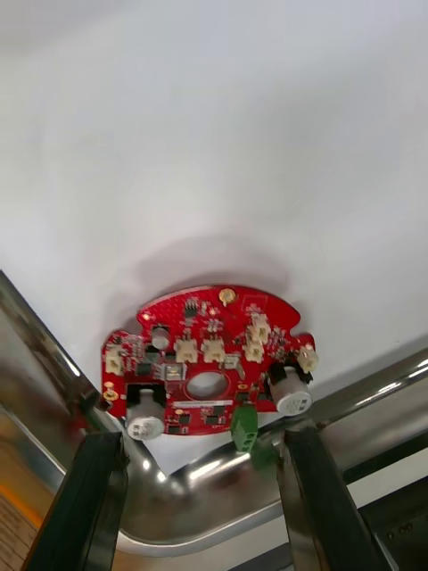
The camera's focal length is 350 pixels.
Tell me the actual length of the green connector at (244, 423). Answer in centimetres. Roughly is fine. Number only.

2

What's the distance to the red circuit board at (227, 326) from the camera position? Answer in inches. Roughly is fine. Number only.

6

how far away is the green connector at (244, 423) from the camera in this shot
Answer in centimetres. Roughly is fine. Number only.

16

